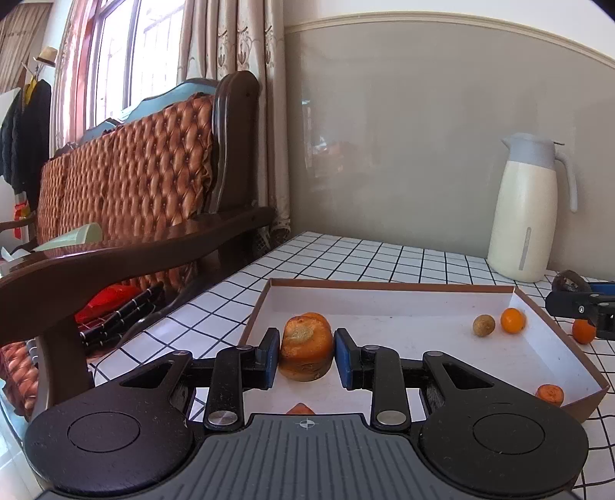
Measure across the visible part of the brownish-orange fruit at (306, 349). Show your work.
Physical size ≈ 3.4 cm
Edges: (302, 381), (312, 317)
Apparent size = √((312 − 302)² + (381 − 317)²) = 65 px
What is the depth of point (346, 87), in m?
0.578
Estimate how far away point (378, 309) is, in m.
0.339
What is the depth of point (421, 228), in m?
0.619
